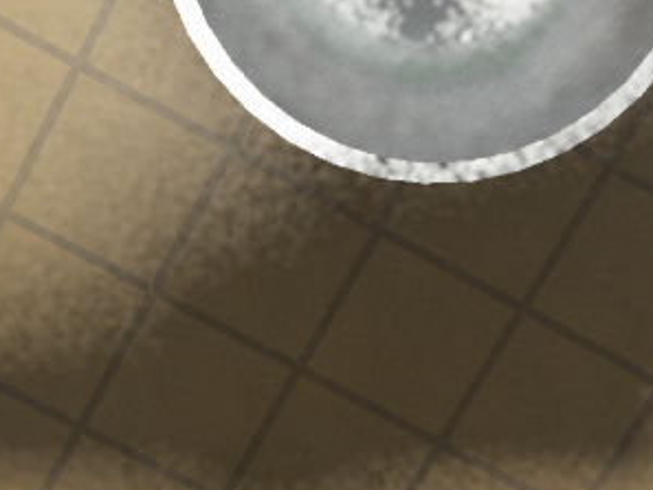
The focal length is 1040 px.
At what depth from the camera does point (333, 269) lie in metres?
0.176

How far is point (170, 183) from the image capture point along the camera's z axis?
17.4 centimetres

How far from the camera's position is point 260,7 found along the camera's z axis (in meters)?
0.158

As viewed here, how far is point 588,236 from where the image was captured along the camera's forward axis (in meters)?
0.173

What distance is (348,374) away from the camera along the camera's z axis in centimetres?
18.0

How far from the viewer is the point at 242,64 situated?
0.499ft
